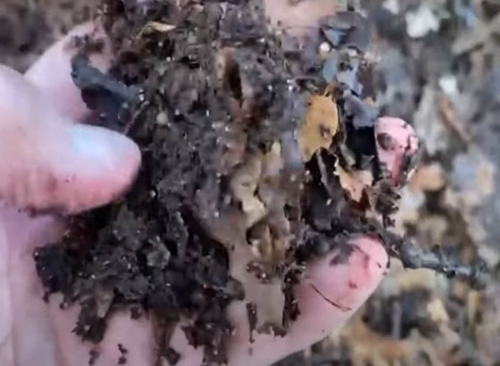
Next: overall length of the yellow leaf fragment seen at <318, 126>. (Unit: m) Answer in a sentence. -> That's around 0.015 meters.
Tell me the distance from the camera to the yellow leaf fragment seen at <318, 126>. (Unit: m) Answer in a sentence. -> The depth is 0.306 meters.
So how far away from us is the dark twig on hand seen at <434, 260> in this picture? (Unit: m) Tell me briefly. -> Estimated at 0.351 meters.
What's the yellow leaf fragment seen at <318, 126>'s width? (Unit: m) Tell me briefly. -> 0.007 meters
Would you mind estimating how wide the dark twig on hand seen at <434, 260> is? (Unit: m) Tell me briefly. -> Just about 0.005 meters.
